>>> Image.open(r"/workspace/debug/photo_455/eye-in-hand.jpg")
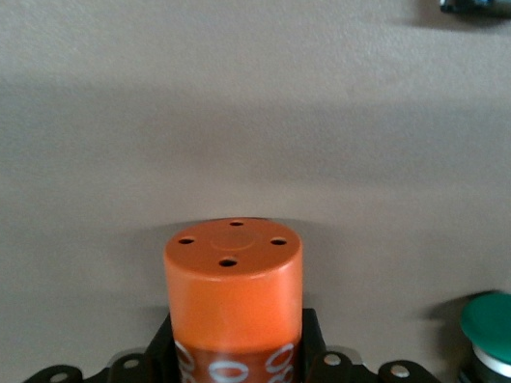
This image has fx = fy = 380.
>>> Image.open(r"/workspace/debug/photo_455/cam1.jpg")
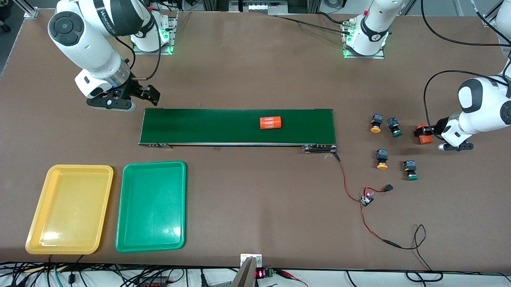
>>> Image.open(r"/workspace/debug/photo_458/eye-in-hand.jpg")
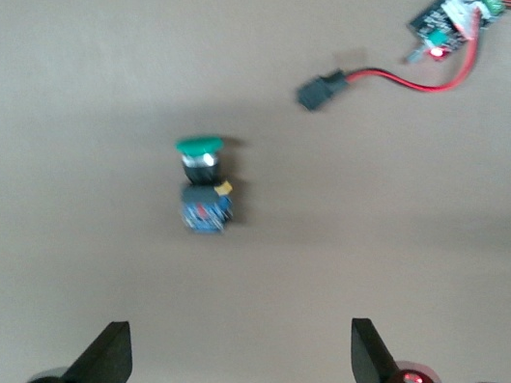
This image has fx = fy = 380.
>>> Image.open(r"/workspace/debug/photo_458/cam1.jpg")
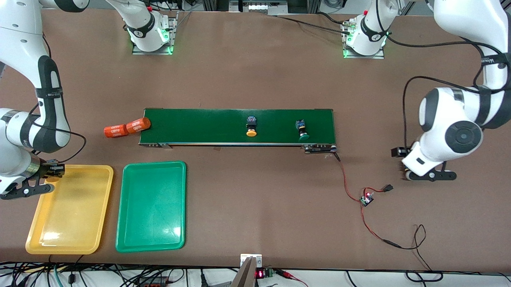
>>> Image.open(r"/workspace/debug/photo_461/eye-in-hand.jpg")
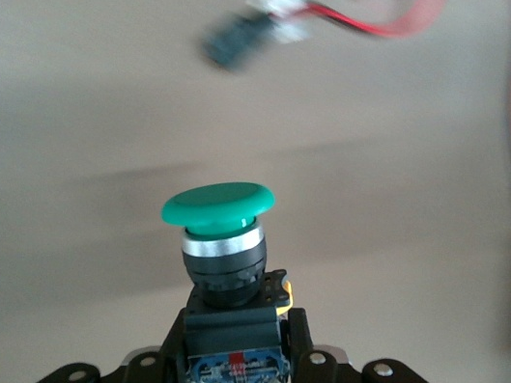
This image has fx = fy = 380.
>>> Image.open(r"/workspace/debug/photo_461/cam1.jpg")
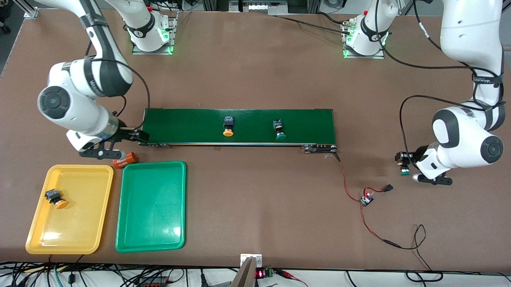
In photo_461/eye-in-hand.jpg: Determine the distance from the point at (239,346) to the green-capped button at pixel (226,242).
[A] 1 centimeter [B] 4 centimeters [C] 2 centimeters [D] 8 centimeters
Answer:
[B] 4 centimeters
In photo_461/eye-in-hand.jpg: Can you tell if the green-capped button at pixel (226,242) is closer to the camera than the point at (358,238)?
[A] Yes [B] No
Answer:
[A] Yes
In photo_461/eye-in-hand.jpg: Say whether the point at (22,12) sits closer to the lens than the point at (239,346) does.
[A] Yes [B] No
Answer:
[B] No
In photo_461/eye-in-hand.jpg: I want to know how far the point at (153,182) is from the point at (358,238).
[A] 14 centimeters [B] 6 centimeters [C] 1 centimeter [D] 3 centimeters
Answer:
[A] 14 centimeters
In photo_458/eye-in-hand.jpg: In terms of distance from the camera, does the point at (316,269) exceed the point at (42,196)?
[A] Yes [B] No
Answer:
[B] No
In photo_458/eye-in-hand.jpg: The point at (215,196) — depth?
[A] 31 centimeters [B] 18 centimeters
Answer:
[A] 31 centimeters
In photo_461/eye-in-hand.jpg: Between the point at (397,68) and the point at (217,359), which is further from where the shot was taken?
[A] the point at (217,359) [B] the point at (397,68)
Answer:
[B] the point at (397,68)
